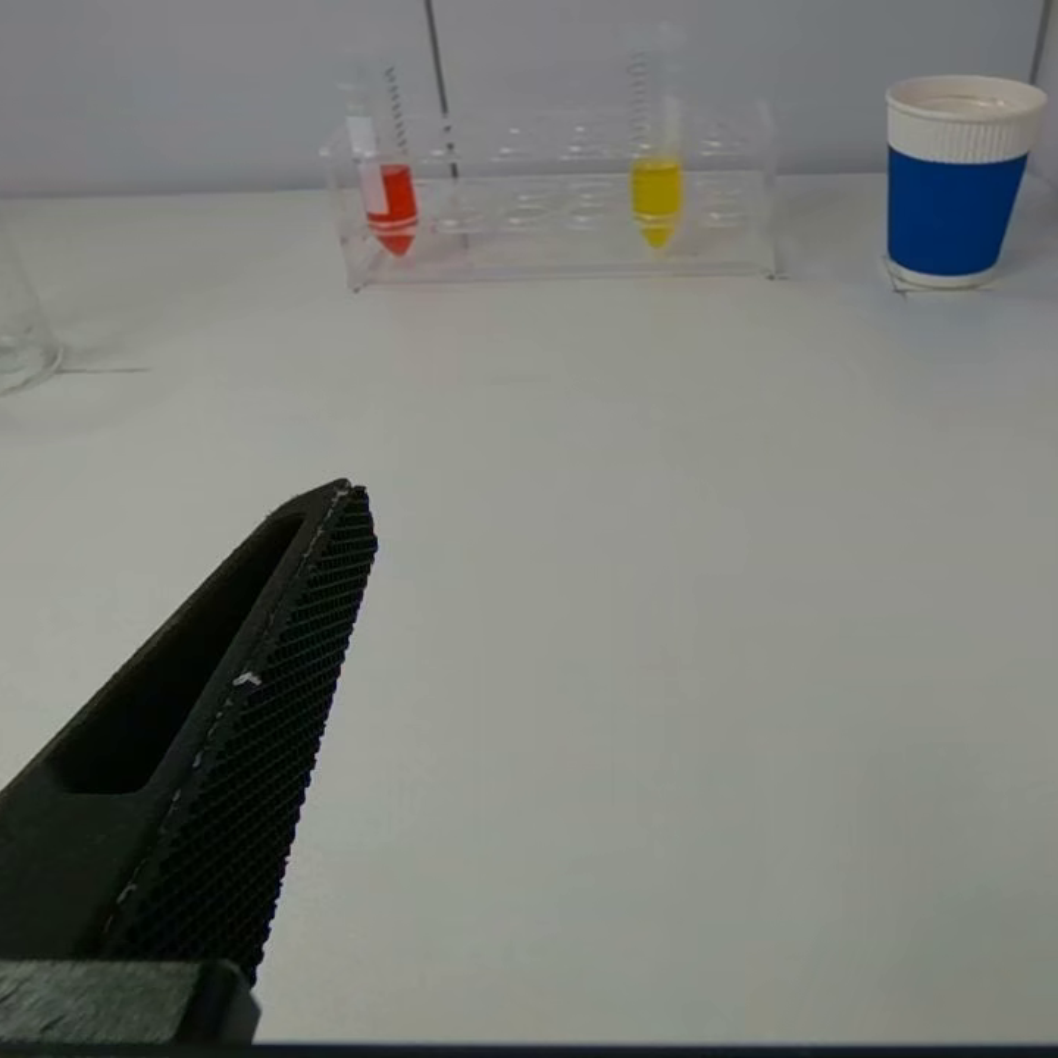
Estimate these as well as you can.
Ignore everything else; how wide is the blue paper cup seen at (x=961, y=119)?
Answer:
2.5 in
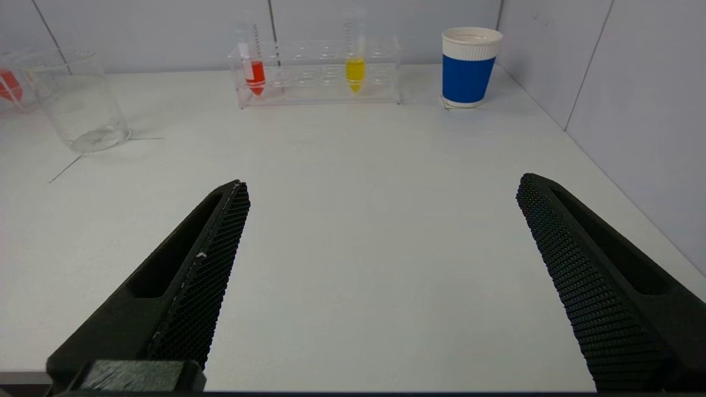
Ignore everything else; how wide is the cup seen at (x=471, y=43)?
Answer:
2.5 in
